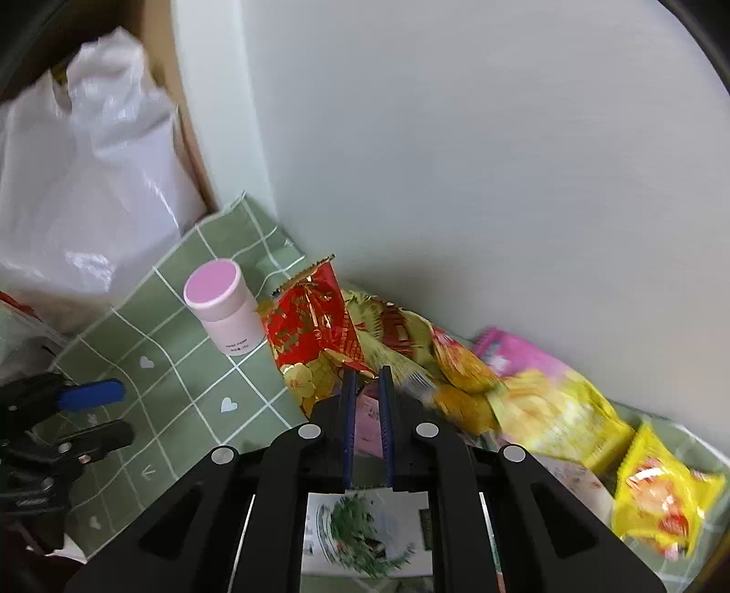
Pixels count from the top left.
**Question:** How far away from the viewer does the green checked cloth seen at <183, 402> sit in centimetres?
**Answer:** 19.0 cm

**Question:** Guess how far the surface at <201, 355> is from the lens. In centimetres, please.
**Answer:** 21.9 cm

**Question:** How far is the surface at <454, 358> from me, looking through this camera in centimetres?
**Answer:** 15.5 cm

